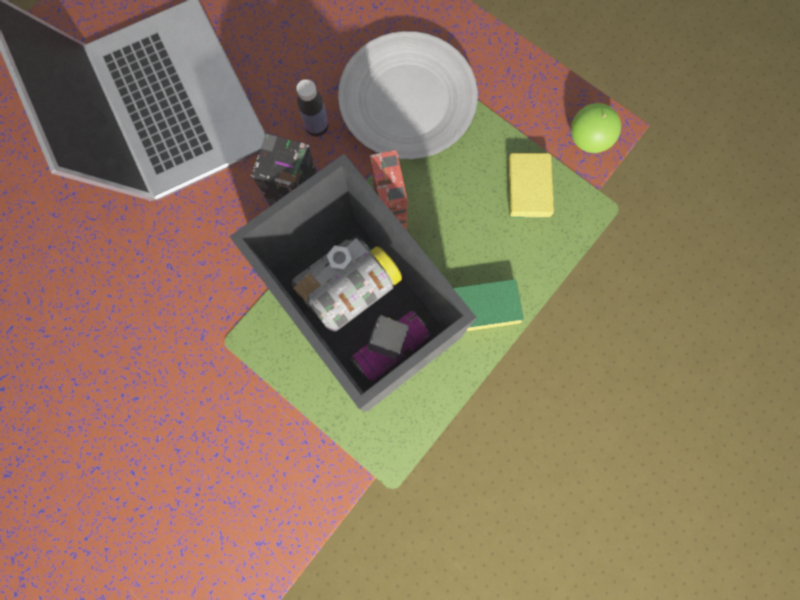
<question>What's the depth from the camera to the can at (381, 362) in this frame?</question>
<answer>Along the camera's viewing axis, the can at (381, 362) is 96.7 cm out.</answer>
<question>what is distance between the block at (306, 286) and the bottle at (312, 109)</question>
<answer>A string stretched from the block at (306, 286) to the bottle at (312, 109) would measure 32.5 cm.</answer>
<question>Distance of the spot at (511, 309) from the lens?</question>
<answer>The spot at (511, 309) lies at roughly 100.8 cm from the camera.</answer>
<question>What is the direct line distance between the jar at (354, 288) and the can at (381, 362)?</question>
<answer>The vector from the jar at (354, 288) to the can at (381, 362) has a length of 17.9 cm.</answer>
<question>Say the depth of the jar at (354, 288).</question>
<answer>From where the picture was taken, the jar at (354, 288) is about 83.6 cm away.</answer>
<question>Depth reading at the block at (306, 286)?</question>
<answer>Measured from the camera, the block at (306, 286) is 88.7 cm away.</answer>
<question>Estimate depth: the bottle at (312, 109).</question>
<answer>The bottle at (312, 109) appears at a camera distance of 100.9 cm.</answer>
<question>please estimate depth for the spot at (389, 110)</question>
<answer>The picture puts the spot at (389, 110) at a depth of 110.5 cm.</answer>
